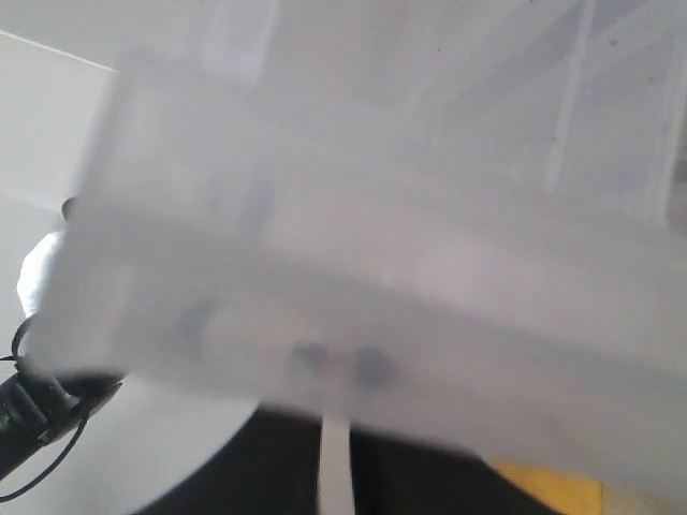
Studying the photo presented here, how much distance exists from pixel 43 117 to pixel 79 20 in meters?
0.18

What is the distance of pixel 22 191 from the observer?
853 mm

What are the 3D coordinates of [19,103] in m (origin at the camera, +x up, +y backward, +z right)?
(0.216, -0.875, -0.526)

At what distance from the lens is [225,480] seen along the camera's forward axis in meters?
0.07

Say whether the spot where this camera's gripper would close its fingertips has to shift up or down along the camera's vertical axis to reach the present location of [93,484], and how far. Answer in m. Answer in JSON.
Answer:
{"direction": "down", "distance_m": 0.321}

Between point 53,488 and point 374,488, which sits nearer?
point 374,488

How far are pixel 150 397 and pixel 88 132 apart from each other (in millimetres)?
448

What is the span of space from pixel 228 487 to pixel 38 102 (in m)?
0.98

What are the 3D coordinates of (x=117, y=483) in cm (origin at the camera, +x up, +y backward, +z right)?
(-35.4, -76.3, -31.9)

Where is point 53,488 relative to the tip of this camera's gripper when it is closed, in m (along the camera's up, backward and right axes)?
(-0.322, -0.623, -0.400)

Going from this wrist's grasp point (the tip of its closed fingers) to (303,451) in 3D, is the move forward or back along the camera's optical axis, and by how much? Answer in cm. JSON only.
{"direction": "back", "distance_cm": 4.6}

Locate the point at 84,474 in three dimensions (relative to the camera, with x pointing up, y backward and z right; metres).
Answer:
(-0.339, -0.756, -0.363)

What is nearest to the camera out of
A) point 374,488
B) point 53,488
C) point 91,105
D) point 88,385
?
point 374,488

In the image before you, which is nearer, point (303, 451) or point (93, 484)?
point (303, 451)

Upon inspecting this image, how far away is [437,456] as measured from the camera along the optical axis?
73 millimetres

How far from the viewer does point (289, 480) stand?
66 millimetres

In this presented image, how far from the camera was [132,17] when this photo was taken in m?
0.74

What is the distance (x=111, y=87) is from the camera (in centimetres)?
91.3

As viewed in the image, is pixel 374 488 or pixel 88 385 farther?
pixel 88 385

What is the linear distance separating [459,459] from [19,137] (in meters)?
0.98

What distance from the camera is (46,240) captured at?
85.0 centimetres

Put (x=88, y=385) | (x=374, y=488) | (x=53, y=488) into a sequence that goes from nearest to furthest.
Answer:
(x=374, y=488)
(x=88, y=385)
(x=53, y=488)

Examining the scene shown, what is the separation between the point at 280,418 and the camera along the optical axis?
0.278 feet

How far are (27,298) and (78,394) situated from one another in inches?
21.07

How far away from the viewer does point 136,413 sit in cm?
78.7

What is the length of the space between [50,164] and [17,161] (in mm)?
49

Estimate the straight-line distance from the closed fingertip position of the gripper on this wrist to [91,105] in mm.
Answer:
922
